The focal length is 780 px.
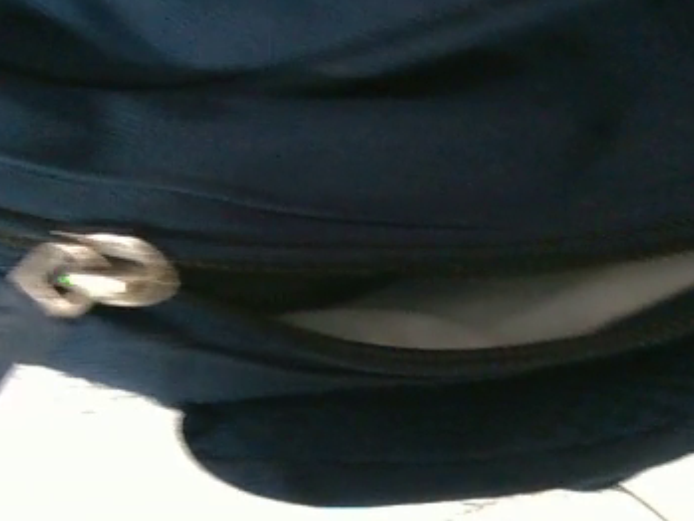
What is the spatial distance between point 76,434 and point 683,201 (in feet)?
0.451

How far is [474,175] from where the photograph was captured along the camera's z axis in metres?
0.097

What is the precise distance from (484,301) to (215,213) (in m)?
0.038

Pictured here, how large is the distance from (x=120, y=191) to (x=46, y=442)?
106 millimetres

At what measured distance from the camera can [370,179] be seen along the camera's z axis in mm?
95

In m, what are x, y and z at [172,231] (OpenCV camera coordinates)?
(-0.021, -0.003, 0.092)

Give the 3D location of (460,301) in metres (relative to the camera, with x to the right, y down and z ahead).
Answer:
(0.015, 0.005, 0.104)

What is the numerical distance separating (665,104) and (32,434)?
5.81 inches

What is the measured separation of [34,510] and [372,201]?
12.9cm

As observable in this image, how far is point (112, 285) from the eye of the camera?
9.0cm

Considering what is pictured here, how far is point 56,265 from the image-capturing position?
89 mm

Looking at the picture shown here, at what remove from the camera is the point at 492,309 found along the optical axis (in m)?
0.104

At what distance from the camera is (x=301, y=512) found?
177mm

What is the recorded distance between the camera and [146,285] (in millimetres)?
91

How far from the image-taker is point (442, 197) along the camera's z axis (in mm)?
97

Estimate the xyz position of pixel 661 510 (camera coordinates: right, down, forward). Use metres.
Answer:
(0.072, 0.057, 0.175)

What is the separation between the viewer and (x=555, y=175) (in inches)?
3.85
